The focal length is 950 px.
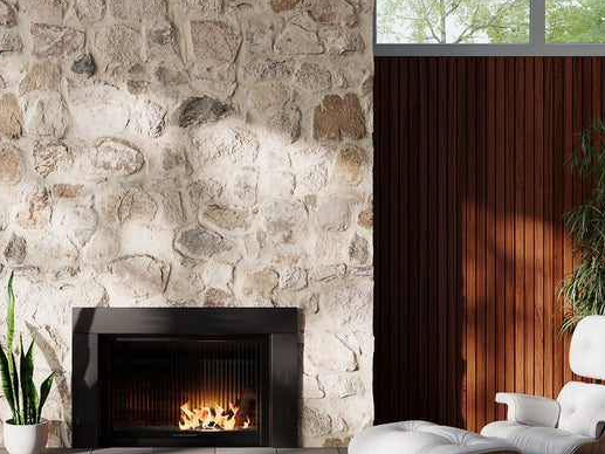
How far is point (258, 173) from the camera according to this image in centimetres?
518

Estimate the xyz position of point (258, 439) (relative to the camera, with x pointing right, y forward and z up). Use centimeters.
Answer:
(-25, 523, -117)

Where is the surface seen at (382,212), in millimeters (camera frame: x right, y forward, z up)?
(466, 5707, 86)

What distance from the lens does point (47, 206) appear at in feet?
16.6

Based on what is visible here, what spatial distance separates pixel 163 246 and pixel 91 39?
3.87ft

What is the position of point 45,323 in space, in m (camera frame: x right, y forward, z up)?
(-1.40, 5.10, -0.53)

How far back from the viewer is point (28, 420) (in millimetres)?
4890

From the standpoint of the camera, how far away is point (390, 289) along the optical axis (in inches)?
225

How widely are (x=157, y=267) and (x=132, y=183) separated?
0.48 m

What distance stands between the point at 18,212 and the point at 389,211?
7.05 ft

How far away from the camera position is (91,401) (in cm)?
512

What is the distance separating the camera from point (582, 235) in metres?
5.54

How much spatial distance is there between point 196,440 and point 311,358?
78 cm

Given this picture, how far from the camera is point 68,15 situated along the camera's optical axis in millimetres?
5063

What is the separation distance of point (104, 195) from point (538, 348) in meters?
2.74

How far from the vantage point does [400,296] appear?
5.73 meters

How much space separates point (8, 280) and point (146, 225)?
0.80 meters

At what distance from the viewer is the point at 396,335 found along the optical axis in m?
5.73
